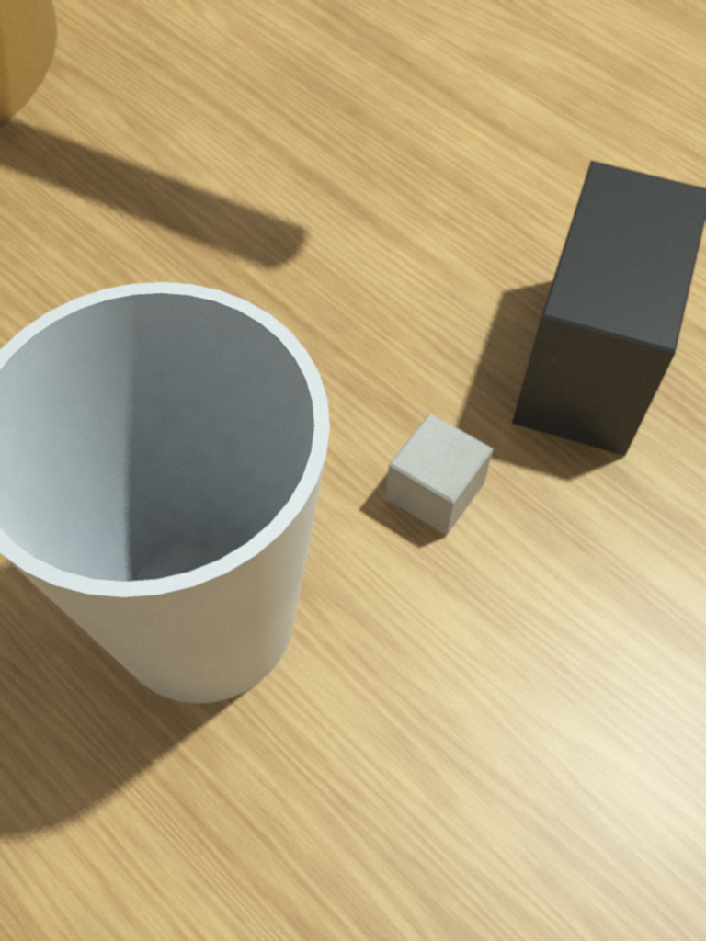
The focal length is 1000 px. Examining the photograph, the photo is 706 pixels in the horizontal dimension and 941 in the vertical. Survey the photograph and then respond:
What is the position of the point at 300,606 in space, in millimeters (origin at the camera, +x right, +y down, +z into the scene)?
(-16, 40, 293)

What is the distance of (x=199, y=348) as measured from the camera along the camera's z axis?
0.762 feet

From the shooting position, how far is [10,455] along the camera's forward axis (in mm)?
217

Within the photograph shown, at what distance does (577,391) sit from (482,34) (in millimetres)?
204

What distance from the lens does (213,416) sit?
25.2 cm

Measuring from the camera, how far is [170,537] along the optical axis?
0.294 metres

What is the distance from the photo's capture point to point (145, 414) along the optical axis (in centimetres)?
25.0

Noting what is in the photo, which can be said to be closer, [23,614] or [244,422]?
[244,422]

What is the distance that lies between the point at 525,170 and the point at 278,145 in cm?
9.6

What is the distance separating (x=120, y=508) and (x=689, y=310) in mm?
209

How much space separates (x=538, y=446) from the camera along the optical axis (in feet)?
1.056

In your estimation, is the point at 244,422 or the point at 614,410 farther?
the point at 614,410

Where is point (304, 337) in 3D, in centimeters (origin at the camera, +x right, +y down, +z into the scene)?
(-1.7, -4.6, 34.3)

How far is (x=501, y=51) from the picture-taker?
0.418 m

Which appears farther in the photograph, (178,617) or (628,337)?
(628,337)

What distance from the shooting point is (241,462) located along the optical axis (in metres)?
0.264

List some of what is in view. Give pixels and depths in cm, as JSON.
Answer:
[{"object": "cube", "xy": [438, 473], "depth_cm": 29.0}, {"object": "box", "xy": [613, 308], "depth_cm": 27.8}]

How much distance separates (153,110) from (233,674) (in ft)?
0.810
